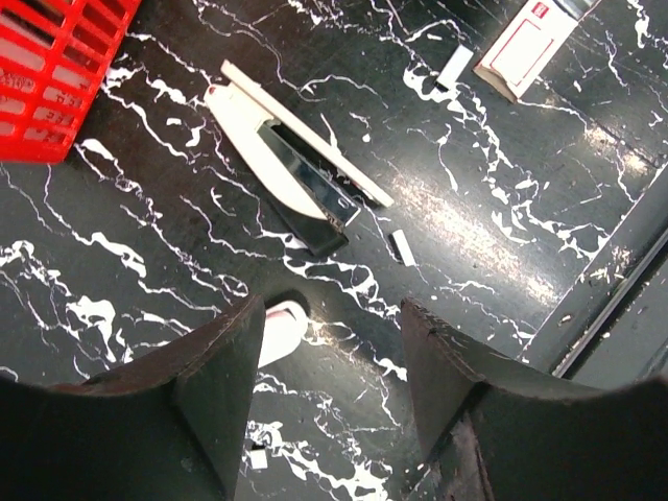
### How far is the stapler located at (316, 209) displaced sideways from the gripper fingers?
left: 0.012 m

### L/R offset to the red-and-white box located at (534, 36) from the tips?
right: 0.145 m

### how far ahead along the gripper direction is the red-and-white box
0.230 m

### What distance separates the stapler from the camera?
0.288 m

